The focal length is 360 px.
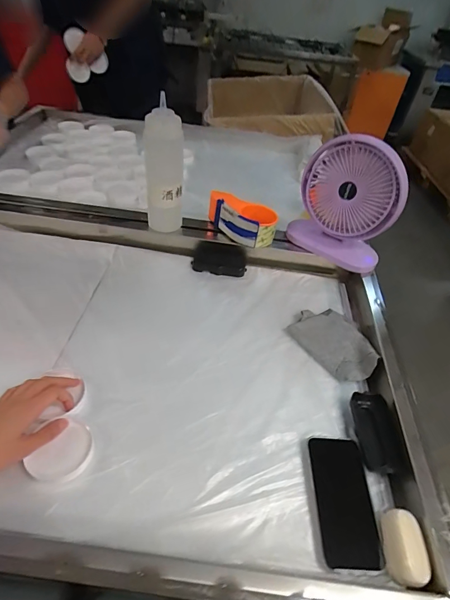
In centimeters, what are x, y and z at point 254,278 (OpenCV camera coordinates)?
(6.1, -4.4, 73.1)

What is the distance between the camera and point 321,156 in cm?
68.5

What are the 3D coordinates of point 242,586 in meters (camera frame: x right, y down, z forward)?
(0.016, 0.272, 0.342)

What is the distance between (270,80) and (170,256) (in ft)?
5.021

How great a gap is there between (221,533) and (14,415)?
27.8cm

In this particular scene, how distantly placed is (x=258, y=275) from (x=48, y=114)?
0.965 metres

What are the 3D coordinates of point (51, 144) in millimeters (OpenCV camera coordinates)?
(-504, -450, 1042)

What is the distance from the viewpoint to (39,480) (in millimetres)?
417

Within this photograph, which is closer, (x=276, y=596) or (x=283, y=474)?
(x=276, y=596)

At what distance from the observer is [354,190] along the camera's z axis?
0.670 metres

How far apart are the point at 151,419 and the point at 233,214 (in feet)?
1.407

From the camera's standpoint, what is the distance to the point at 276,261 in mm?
782

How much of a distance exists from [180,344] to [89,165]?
67.2 cm

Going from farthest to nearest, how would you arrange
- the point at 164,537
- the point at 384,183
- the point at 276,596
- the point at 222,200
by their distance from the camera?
the point at 222,200 > the point at 384,183 > the point at 164,537 > the point at 276,596

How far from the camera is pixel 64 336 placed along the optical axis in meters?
0.583

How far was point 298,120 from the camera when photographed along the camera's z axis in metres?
1.281

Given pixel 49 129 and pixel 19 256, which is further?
pixel 49 129

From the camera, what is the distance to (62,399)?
46.9 cm

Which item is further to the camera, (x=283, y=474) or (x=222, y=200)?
(x=222, y=200)

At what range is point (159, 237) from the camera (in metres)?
0.762

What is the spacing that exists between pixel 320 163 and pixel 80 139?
73.5 centimetres

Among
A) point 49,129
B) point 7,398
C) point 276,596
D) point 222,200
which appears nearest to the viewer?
point 276,596

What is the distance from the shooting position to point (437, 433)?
1000 mm
